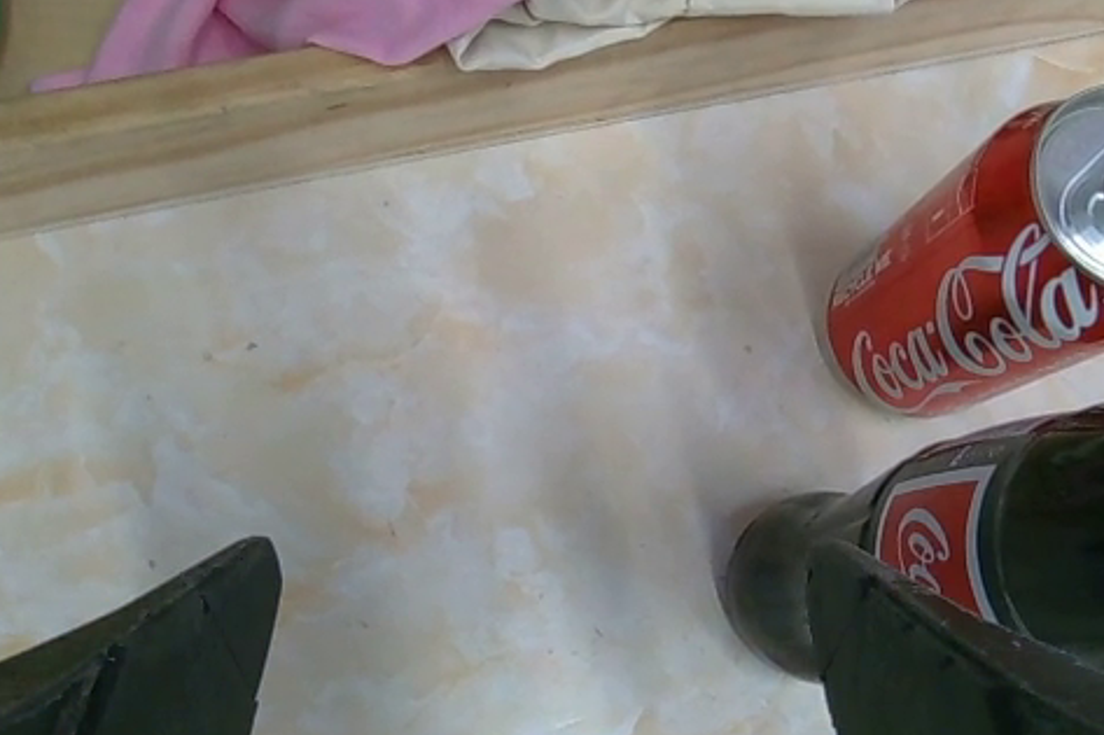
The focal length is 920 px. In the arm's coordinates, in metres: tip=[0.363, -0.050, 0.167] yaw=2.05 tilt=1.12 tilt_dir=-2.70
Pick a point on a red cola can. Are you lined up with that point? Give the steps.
Red cola can: at (1077, 232)
Going straight down, the gripper lands at: (514, 624)
Offset right in the picture ≈ 0.128 m
Offset up in the picture ≈ 0.082 m
Picture right, in the arm's axes = (cos(yaw), sin(yaw)) = (cos(2.05), sin(2.05)) = (-0.461, 0.887)
Picture up, in the arm's axes = (-sin(yaw), cos(yaw)) = (-0.887, -0.461)
Move = offset right * picture right + offset up * picture up = 0.128 * (-0.461, 0.887) + 0.082 * (-0.887, -0.461) = (-0.132, 0.076) m
New position = tip + move = (0.363, -0.050) + (-0.132, 0.076) = (0.231, 0.026) m
Distance to move = sqrt((-0.132)^2 + 0.076^2) = 0.152 m
Lined up (within 0.02 m)? 0.152 >= 0.02, so no
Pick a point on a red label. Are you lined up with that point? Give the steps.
Red label: at (932, 512)
Going straight down, the gripper lands at: (514, 624)
Offset right in the picture ≈ 0.079 m
Offset up in the picture ≈ 0.013 m
Picture right, in the arm's axes = (cos(yaw), sin(yaw)) = (cos(2.05), sin(2.05)) = (-0.461, 0.887)
Picture up, in the arm's axes = (-sin(yaw), cos(yaw)) = (-0.887, -0.461)
Move = offset right * picture right + offset up * picture up = 0.079 * (-0.461, 0.887) + 0.013 * (-0.887, -0.461) = (-0.048, 0.064) m
New position = tip + move = (0.363, -0.050) + (-0.048, 0.064) = (0.315, 0.014) m
Distance to move = sqrt((-0.048)^2 + 0.064^2) = 0.080 m
Lined up (within 0.02 m)? 0.080 >= 0.02, so no
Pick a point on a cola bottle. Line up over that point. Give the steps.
Cola bottle: at (1102, 530)
Going straight down, the gripper lands at: (514, 624)
Offset right in the picture ≈ 0.088 m
Offset up in the picture ≈ 0.004 m
Picture right, in the arm's axes = (cos(yaw), sin(yaw)) = (cos(2.05), sin(2.05)) = (-0.461, 0.887)
Picture up, in the arm's axes = (-sin(yaw), cos(yaw)) = (-0.887, -0.461)
Move = offset right * picture right + offset up * picture up = 0.088 * (-0.461, 0.887) + 0.004 * (-0.887, -0.461) = (-0.044, 0.076) m
New position = tip + move = (0.363, -0.050) + (-0.044, 0.076) = (0.319, 0.026) m
Distance to move = sqrt((-0.044)^2 + 0.076^2) = 0.088 m
Lined up already (within 0.02 m)? 0.088 >= 0.02, so no
